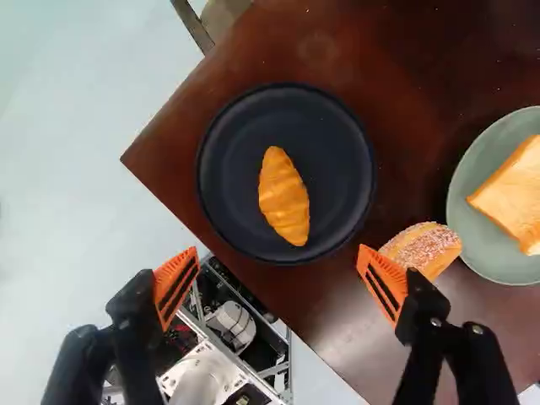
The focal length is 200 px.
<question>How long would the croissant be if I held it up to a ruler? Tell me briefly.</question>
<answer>Best guess, 4.8 inches.</answer>
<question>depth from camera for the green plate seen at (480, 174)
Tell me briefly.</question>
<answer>The depth is 11.0 inches.</answer>
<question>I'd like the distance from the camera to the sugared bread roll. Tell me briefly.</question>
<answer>10.1 inches, roughly.</answer>
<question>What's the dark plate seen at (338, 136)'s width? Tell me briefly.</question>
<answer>roughly 10.0 inches</answer>
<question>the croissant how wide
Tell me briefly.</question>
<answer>It measures about 2.7 inches.</answer>
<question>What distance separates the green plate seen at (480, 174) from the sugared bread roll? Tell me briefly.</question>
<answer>Approximately 5.7 inches.</answer>
